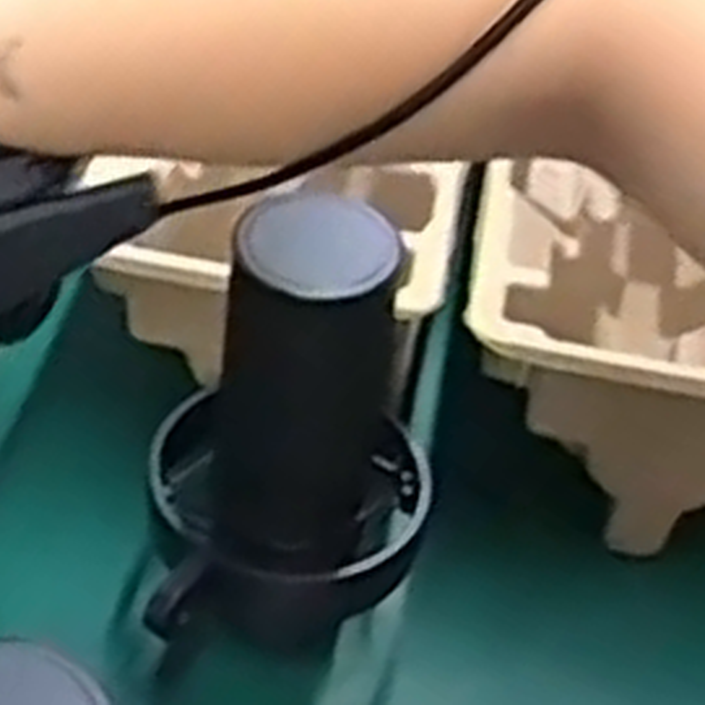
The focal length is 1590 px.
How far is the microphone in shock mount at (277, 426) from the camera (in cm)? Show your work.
Opposite edges: (298, 189), (289, 652)
Actual size ≈ 16.0 cm
Apparent size = √((298 − 289)² + (652 − 189)²) = 463 px
Depth = focal length × actual size / apparent size = 1590 × 16.0 / 463 = 54.9 cm
